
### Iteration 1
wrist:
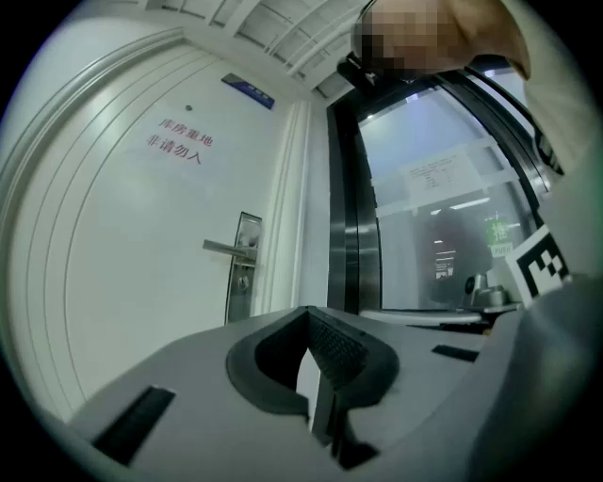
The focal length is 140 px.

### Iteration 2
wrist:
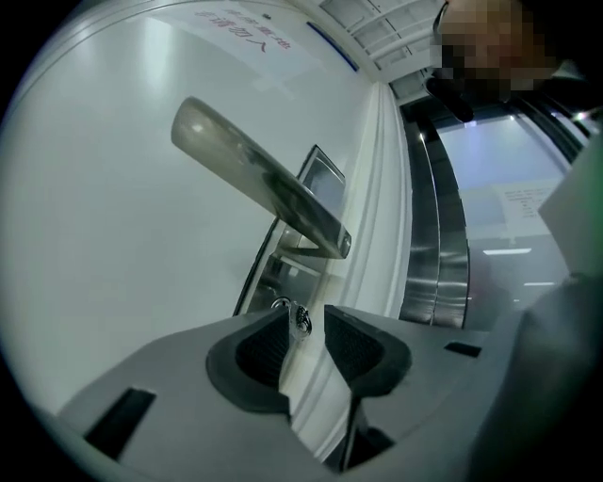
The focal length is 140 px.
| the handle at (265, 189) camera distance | 66 millimetres |
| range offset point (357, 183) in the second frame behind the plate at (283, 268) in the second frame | 81 millimetres |
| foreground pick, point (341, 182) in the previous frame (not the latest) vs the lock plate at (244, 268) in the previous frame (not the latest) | the lock plate at (244, 268) in the previous frame (not the latest) |
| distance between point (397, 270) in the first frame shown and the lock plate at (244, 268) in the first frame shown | 568 millimetres |
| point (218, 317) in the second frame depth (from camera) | 97 millimetres |
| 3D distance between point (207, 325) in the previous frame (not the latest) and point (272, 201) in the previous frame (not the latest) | 421 millimetres |
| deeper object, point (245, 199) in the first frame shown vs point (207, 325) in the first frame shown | point (245, 199) in the first frame shown |
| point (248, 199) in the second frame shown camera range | 118 millimetres |
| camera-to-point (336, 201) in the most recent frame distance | 183 millimetres |
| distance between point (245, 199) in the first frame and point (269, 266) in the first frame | 225 millimetres |
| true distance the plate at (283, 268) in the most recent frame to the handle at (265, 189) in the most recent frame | 81 millimetres |
